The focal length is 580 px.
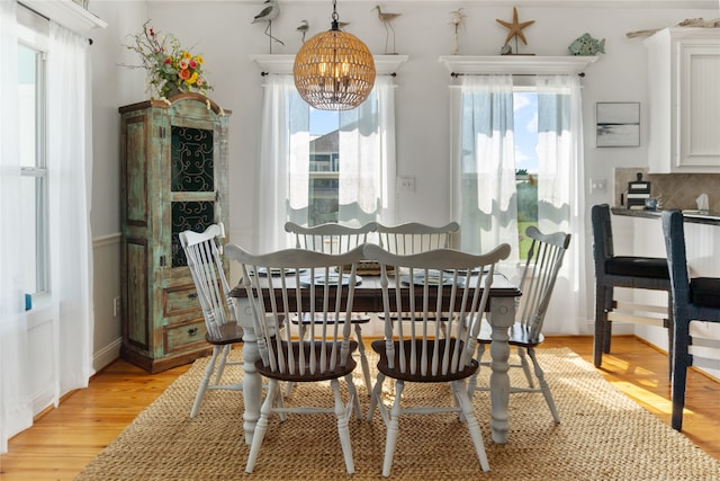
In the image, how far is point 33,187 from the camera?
3.20 meters

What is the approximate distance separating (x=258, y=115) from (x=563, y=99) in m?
2.45

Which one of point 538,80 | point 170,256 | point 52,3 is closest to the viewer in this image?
point 52,3

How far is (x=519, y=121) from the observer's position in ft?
15.4

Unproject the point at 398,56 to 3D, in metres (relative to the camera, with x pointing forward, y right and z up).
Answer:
(4.56, 0.31, 1.44)

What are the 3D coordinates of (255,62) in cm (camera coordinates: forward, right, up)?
(462, -83, 142)

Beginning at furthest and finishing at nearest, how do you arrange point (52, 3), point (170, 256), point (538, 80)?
point (538, 80) → point (170, 256) → point (52, 3)

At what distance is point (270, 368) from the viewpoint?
2410mm

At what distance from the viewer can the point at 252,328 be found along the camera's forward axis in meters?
2.49

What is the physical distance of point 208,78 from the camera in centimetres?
463

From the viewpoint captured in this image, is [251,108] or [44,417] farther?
[251,108]

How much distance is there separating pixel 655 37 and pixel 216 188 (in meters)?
3.59

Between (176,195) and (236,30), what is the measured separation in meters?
1.59

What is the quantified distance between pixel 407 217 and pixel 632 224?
6.01 feet

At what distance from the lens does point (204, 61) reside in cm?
454

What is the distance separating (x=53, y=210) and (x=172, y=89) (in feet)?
4.11

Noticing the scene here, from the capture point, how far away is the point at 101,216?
3.85 m

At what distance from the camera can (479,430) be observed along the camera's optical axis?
102 inches

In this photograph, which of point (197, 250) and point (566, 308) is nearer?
point (197, 250)

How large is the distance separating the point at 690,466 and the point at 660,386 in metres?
1.14

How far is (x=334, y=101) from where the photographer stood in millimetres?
2971

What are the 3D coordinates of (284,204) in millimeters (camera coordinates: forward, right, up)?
(4637, -608, 288)

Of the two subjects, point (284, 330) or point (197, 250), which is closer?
point (197, 250)
